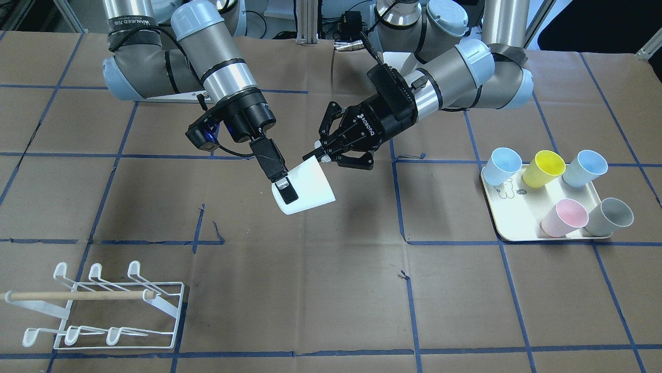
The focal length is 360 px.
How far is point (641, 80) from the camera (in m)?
1.190
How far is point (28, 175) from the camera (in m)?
0.903
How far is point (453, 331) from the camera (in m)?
0.770
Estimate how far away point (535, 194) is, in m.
0.946
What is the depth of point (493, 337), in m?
0.768
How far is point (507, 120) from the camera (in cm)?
108.2
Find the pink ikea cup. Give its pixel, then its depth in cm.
(568, 215), 87.7 cm
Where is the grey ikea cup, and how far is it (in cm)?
(611, 214), 88.0 cm
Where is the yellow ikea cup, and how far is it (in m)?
(545, 166), 0.944 m
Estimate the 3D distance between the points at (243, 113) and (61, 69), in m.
0.922
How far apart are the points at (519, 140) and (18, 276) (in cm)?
129.0
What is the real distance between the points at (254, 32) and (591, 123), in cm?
190.5
